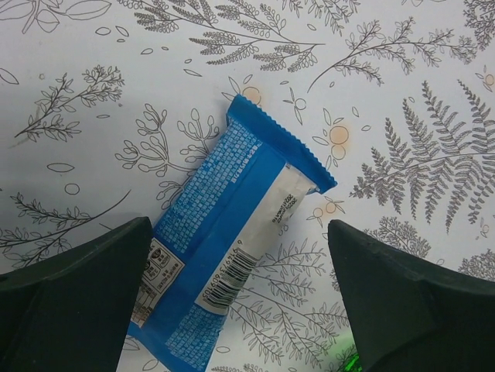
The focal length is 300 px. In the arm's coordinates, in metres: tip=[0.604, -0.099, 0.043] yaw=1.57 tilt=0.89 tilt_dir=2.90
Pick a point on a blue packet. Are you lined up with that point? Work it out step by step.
Blue packet: pixel (229, 215)
Where the gripper would land, going straight down: (238, 225)
Gap right in the image ≈ -0.007 m
Gap up in the image ≈ 0.006 m
Image right, in the arm's axes = (cos(yaw), sin(yaw)) = (cos(1.57), sin(1.57)) = (0.001, 1.000)
Image up, in the arm's axes = (-sin(yaw), cos(yaw)) = (-1.000, 0.001)
Move = gap right * image right + gap up * image up = -0.007 * (0.001, 1.000) + 0.006 * (-1.000, 0.001) = (-0.006, -0.007) m
Goal = tip + move = (0.604, -0.099) + (-0.006, -0.007) = (0.598, -0.106) m
Length of the move = sqrt((-0.006)^2 + (-0.007)^2) = 0.009 m
Lined up (within 0.02 m)? 0.009 < 0.02, so yes
